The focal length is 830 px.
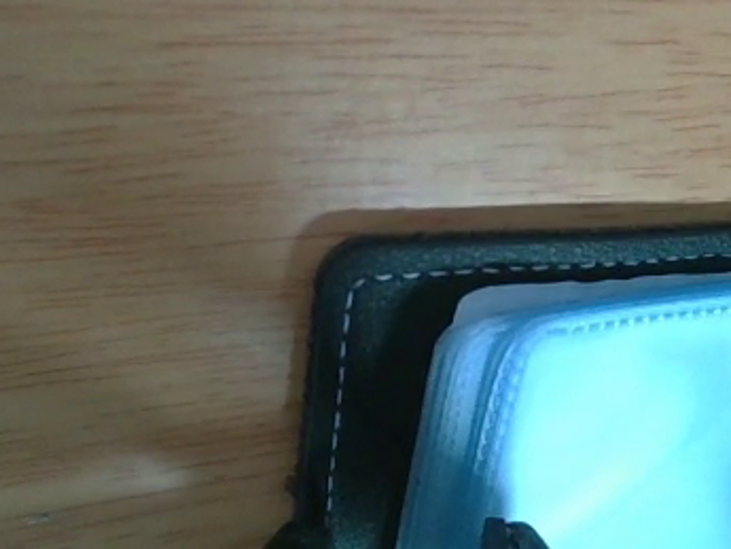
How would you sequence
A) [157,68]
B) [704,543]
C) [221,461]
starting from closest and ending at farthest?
[157,68] → [221,461] → [704,543]

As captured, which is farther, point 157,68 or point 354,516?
point 354,516

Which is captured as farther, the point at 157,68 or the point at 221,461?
the point at 221,461

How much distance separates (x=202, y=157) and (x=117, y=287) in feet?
0.047

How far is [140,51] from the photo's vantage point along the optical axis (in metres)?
0.068

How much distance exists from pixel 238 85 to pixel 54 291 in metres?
0.024

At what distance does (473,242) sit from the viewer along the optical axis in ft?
0.284

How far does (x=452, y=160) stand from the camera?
0.083m

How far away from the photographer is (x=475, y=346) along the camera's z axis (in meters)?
0.085

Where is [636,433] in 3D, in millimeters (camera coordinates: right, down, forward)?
(33, 19, 98)

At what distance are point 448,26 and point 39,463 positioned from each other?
57mm

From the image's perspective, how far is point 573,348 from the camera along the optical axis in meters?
0.088

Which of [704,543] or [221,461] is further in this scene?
[704,543]

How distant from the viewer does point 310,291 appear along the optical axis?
84mm

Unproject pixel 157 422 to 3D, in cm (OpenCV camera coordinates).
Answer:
(-2.1, 1.5, 8.4)

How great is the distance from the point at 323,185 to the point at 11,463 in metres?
0.040

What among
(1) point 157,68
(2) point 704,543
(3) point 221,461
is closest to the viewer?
(1) point 157,68

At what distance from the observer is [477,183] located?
8.5 centimetres

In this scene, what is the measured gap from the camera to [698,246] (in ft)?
0.321

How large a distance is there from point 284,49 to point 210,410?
0.122 feet

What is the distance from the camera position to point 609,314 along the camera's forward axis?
8.9 cm

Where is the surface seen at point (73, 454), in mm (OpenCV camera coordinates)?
(-29, 18, 83)
